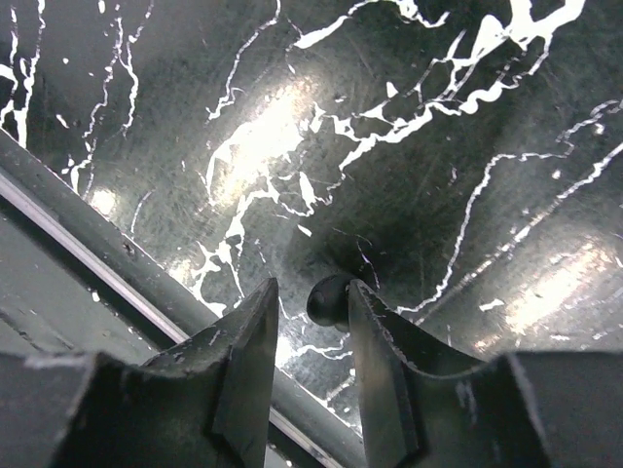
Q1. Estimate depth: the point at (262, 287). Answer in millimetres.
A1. 136 mm.

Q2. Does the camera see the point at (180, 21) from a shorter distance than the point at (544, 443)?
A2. no

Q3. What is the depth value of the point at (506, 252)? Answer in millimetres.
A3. 137 mm.

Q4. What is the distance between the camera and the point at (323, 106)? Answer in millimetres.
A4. It's about 139 mm away.

